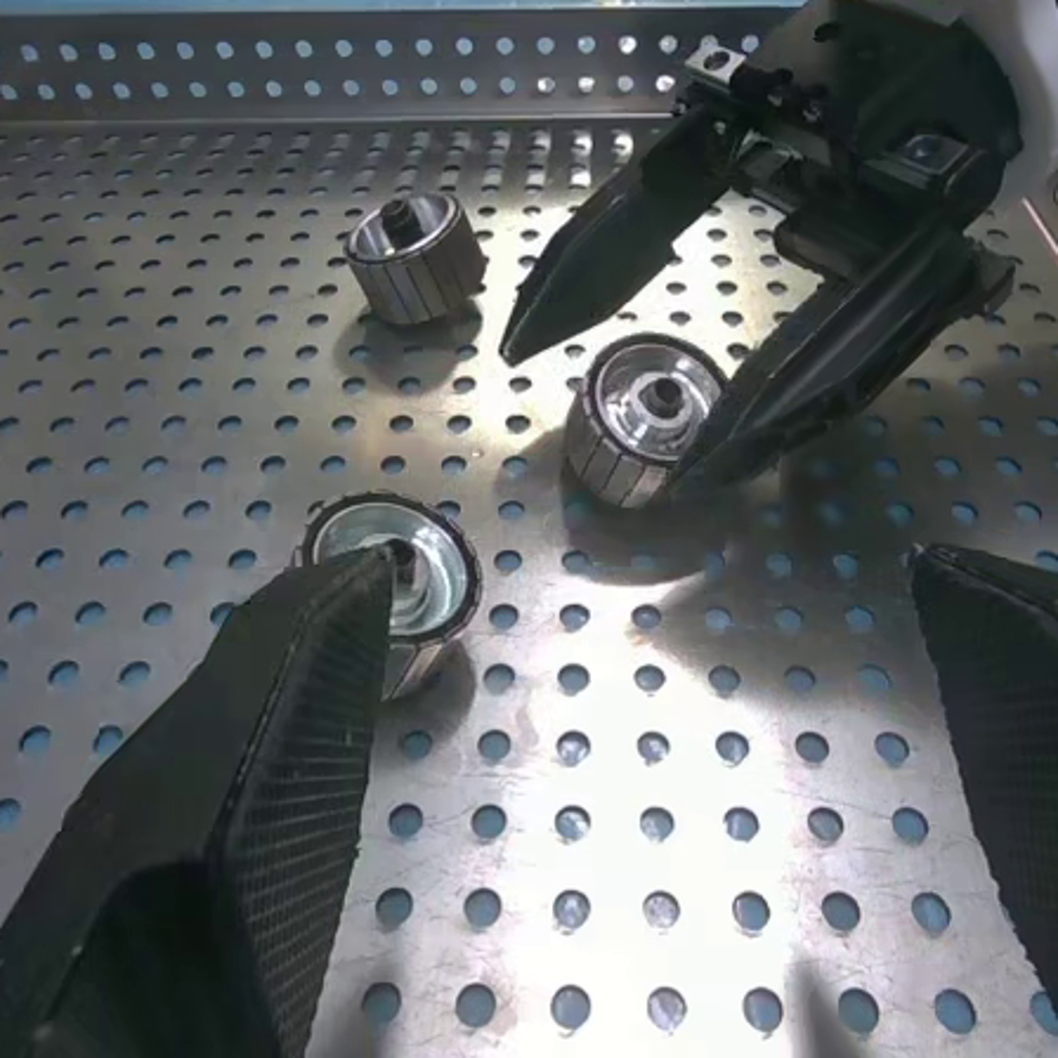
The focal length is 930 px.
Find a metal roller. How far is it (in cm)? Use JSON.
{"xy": [650, 390], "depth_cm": 20.6}
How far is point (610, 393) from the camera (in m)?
0.207
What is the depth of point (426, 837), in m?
0.163
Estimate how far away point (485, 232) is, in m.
0.299
